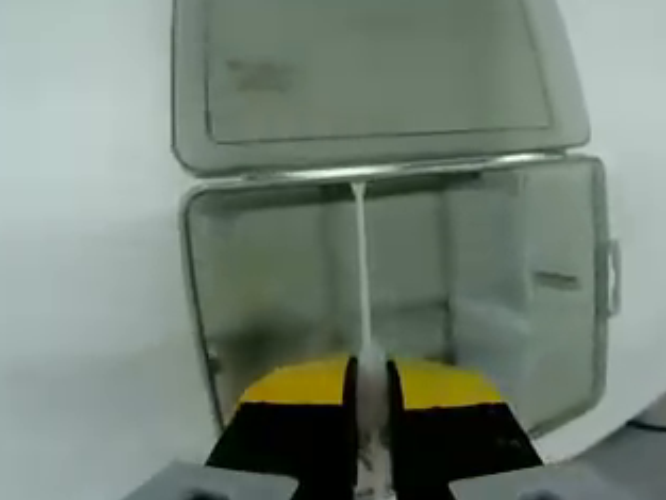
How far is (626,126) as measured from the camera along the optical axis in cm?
22.7

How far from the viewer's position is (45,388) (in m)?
0.153

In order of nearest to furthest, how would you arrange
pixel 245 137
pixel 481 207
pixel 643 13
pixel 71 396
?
pixel 245 137 < pixel 71 396 < pixel 481 207 < pixel 643 13

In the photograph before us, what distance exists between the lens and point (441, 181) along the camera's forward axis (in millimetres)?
191

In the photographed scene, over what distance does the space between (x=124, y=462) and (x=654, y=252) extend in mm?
325

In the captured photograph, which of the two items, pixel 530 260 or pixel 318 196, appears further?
pixel 530 260

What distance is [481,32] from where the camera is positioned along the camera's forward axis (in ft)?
0.560

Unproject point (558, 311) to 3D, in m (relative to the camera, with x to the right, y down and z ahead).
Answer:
(0.105, 0.033, 0.195)

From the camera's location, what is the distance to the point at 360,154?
15.1 cm

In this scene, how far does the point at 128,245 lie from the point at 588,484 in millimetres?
157

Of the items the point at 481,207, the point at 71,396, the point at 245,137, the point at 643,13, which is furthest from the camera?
the point at 643,13

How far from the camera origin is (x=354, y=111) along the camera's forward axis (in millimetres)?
152

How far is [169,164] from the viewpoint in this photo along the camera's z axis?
0.517 ft

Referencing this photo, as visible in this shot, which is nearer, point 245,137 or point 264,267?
point 245,137

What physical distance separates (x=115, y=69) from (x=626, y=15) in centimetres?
29.9

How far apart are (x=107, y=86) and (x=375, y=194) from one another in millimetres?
115

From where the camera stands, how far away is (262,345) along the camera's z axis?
17.6cm

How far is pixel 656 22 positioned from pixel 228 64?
0.300 metres

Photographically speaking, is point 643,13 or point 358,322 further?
point 643,13

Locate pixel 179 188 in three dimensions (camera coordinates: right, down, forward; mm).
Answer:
(-57, -21, 160)

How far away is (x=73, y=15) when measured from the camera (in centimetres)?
13.7

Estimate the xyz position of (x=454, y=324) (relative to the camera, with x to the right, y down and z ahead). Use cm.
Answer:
(5.5, 3.5, 20.1)
